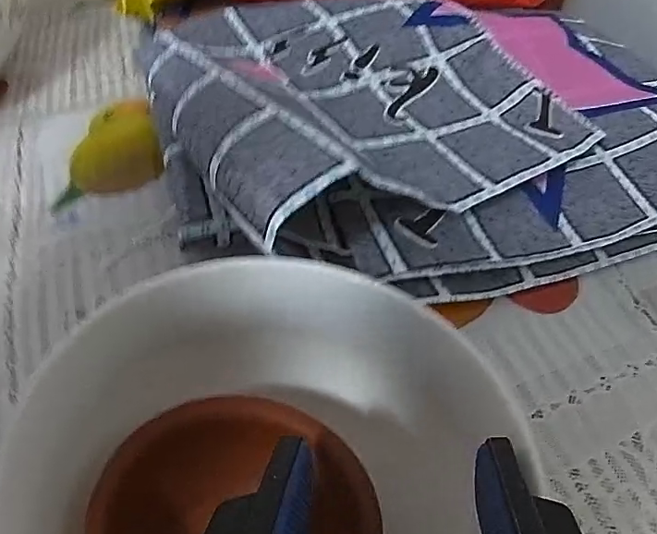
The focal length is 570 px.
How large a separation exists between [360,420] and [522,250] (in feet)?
0.336

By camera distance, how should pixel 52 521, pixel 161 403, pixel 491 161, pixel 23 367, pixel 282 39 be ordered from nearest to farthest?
pixel 52 521, pixel 161 403, pixel 23 367, pixel 491 161, pixel 282 39

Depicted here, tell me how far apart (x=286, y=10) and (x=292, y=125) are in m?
0.132

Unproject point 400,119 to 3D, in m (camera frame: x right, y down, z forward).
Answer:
(0.030, -0.064, 0.240)

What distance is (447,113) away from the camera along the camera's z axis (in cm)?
24.8

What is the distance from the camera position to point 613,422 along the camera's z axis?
7.04 inches

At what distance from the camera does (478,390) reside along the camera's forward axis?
0.127 metres

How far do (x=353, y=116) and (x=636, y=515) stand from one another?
18.9cm

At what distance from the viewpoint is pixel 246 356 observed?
0.149 meters

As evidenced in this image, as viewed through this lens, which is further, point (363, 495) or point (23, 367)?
point (23, 367)

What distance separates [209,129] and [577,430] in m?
0.163

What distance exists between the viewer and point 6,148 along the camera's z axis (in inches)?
10.61

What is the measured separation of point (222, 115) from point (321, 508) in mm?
130

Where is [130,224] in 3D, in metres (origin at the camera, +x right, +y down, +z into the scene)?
(-0.085, -0.019, 0.235)

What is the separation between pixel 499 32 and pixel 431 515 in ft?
0.807

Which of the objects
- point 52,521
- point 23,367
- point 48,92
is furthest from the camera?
point 48,92

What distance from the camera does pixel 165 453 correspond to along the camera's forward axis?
131mm

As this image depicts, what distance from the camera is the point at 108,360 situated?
0.441 feet

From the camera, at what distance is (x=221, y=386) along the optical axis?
0.148m

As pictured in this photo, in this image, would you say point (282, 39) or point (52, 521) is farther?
point (282, 39)

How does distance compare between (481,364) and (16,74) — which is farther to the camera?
(16,74)

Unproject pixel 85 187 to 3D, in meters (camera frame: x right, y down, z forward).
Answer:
(-0.116, -0.039, 0.252)

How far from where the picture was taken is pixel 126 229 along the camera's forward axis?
233mm
